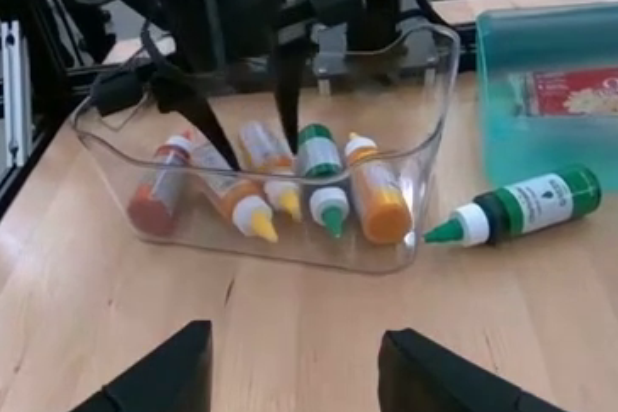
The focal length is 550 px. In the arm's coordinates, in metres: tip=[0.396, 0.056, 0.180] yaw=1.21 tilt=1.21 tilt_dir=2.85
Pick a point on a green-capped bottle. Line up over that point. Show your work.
Green-capped bottle: pixel (520, 206)
Going straight down, the gripper lands: below the image
Offset right in the image ~ 0.142 m
Offset up in the image ~ 0.221 m
Image right, in the arm's axes = (cos(yaw), sin(yaw)) = (cos(1.21), sin(1.21)) = (0.353, 0.936)
Image up, in the arm's axes = (-sin(yaw), cos(yaw)) = (-0.936, 0.353)
Move = offset right * image right + offset up * image up = 0.142 * (0.353, 0.936) + 0.221 * (-0.936, 0.353) = (-0.157, 0.211) m
Goal = tip + move = (0.396, 0.056) + (-0.157, 0.211) = (0.239, 0.267) m
Distance to move = sqrt((-0.157)**2 + 0.211**2) = 0.263 m
Lined up before moving (within 0.02 m)? 0.263 >= 0.02, so no
